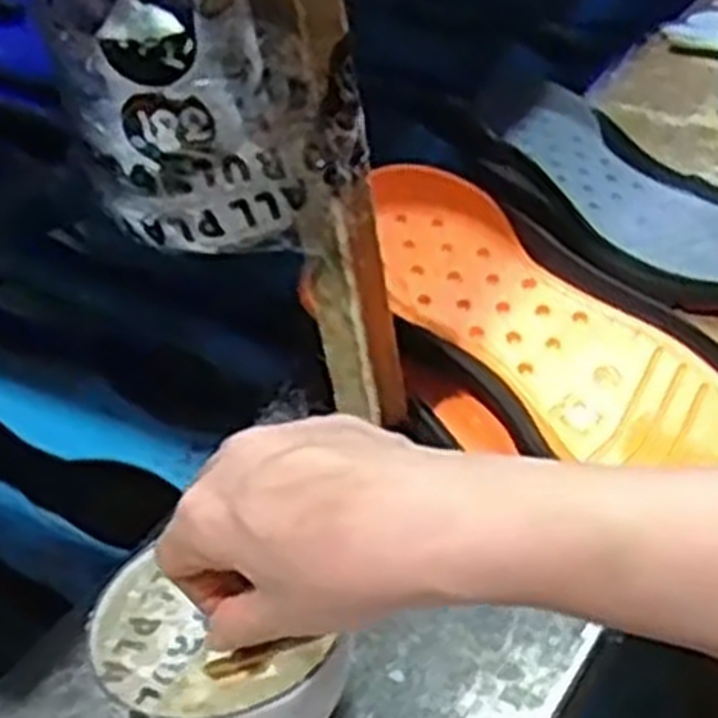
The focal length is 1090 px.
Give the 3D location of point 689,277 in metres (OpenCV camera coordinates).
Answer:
(0.204, -0.051, 0.655)

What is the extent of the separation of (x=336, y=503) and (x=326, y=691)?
16.9cm

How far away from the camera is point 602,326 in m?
0.574

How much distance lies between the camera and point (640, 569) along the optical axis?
31.4 cm

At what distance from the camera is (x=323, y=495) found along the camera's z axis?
351 millimetres

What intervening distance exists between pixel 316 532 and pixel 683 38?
0.774 metres

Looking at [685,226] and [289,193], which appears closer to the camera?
[289,193]

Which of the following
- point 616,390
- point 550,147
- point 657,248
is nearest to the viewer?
point 616,390

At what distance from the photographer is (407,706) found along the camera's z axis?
479 millimetres

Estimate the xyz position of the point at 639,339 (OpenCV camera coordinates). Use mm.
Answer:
(148, -10, 561)

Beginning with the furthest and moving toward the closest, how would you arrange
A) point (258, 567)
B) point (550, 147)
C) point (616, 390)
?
point (550, 147) → point (616, 390) → point (258, 567)

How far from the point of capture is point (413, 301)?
607mm

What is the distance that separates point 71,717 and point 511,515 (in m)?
0.273

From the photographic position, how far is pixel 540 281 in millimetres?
596

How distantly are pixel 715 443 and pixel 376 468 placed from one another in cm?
22.3

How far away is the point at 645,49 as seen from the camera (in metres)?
0.966

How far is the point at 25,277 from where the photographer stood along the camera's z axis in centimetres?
90.4

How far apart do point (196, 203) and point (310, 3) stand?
0.096 metres

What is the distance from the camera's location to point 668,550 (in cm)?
31.2

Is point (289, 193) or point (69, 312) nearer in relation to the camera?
point (289, 193)

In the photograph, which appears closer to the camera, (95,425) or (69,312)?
(95,425)

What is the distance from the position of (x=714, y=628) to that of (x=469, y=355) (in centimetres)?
27.8

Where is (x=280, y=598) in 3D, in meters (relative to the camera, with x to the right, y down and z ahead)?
(-0.025, 0.079, 0.363)
